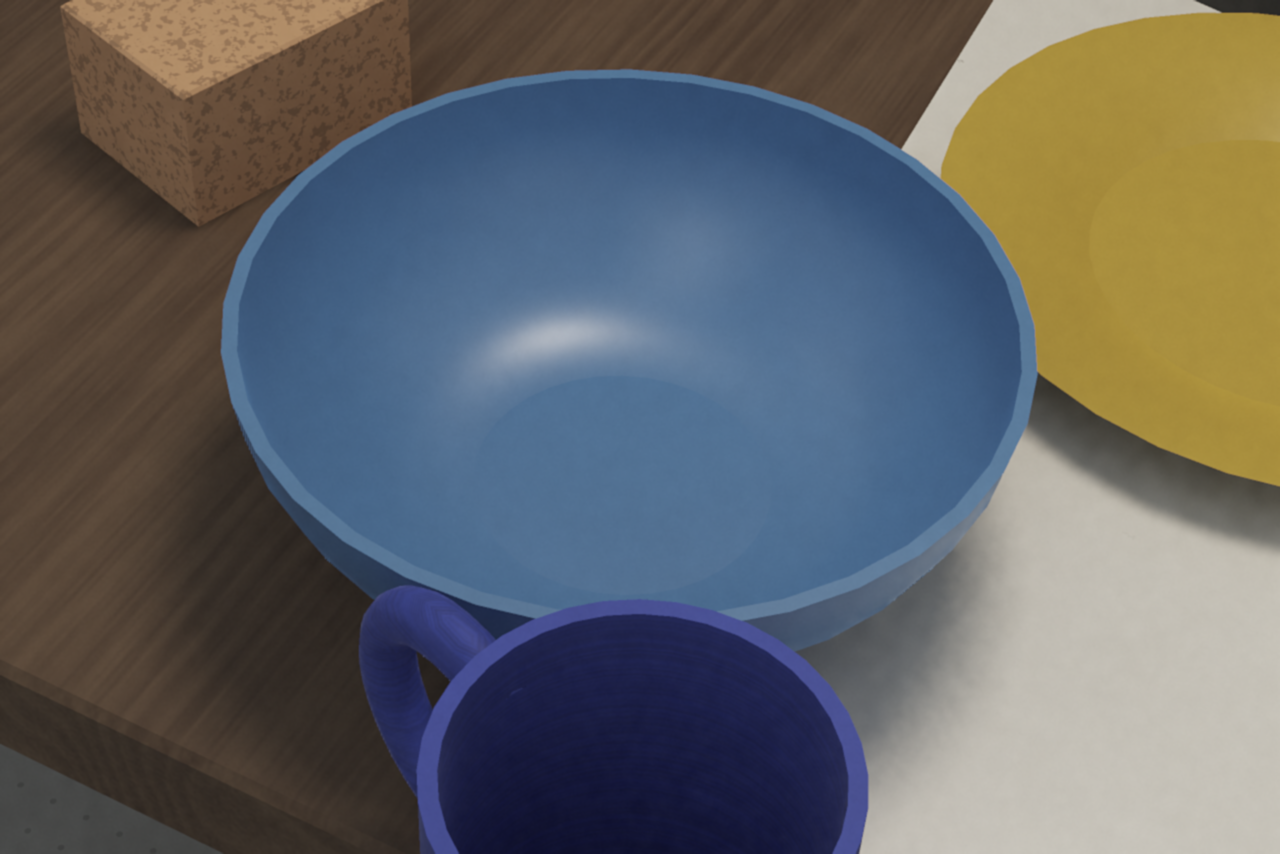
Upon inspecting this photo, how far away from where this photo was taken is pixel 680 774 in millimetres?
385

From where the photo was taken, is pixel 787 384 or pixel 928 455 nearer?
pixel 928 455

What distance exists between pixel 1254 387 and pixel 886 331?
0.086 meters

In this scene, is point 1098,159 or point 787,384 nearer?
point 787,384

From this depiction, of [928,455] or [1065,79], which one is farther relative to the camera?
[1065,79]

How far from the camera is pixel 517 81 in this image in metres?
0.495

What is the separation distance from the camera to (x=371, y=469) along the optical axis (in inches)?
18.41

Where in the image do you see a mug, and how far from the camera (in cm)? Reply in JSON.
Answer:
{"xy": [612, 732], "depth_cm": 37.8}

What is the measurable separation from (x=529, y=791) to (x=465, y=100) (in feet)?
0.565

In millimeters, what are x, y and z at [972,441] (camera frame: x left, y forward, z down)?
(-66, 454, 3)

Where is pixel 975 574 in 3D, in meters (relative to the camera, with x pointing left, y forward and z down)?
(-0.069, 0.469, 0.030)

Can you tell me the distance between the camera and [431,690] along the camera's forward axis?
44.3cm

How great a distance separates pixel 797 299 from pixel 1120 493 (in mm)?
82

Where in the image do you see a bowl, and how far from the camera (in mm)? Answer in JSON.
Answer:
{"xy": [629, 354], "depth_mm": 504}

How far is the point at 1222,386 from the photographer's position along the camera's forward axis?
506mm

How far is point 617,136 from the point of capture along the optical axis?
50.5cm

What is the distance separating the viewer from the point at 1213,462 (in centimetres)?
47.2

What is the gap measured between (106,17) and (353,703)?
7.28 inches

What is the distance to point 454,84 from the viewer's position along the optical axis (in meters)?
0.578
